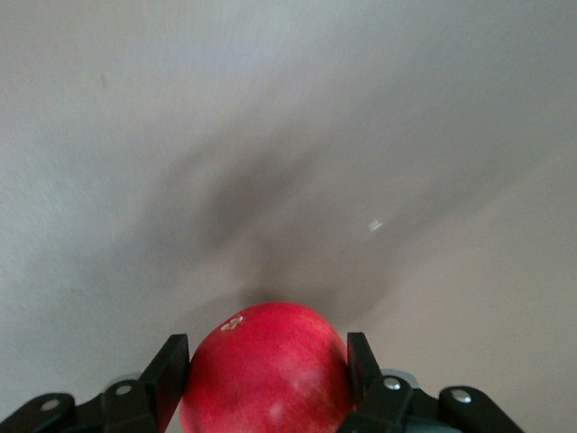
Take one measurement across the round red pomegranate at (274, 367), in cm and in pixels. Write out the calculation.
True size ~ 6.3 cm
Edges: (190, 367), (346, 367)
Apparent size = 346 - 190 = 156 px
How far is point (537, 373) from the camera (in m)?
0.272
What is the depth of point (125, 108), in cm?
16.3
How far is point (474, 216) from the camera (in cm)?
21.2
